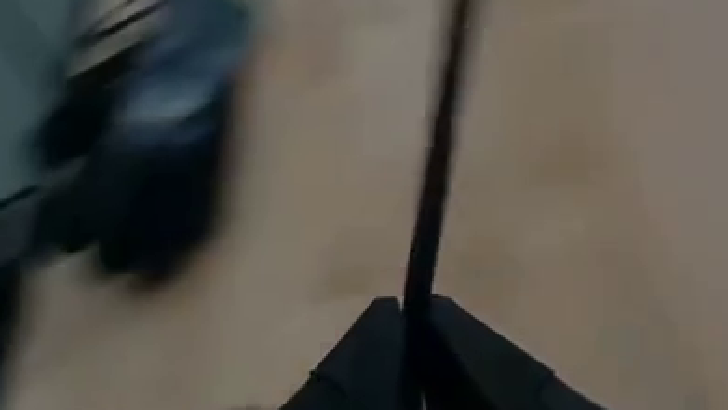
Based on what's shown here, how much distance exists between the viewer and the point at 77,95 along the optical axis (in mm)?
370

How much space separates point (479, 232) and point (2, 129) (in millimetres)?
1717

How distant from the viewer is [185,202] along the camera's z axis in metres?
0.339

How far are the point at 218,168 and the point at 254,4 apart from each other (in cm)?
13.6

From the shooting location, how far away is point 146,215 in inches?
12.86

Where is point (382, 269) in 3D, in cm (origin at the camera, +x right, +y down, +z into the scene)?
(1.0, 3.4, 31.7)

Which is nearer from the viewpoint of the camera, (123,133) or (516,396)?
(516,396)

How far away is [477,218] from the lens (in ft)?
1.051

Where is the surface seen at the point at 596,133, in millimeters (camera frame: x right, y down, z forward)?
(127, -39, 332)

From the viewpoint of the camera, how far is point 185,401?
0.301m

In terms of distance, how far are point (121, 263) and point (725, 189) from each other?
1.028 feet

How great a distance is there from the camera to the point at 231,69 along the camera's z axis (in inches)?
16.03

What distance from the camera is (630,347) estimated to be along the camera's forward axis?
270 millimetres

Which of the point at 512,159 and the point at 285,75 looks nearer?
the point at 512,159

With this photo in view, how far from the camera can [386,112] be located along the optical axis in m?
0.372

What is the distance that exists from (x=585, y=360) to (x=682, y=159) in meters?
0.122

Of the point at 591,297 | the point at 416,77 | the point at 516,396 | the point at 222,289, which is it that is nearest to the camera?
the point at 516,396
